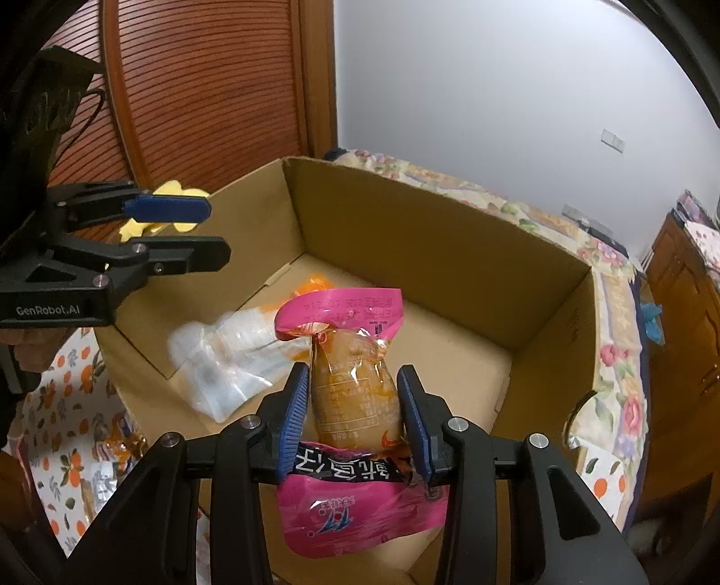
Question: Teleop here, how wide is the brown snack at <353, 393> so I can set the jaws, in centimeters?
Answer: 3.3 centimeters

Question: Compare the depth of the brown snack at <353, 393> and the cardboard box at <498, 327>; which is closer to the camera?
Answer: The brown snack

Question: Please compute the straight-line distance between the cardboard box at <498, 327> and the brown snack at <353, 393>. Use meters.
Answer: 0.192 meters

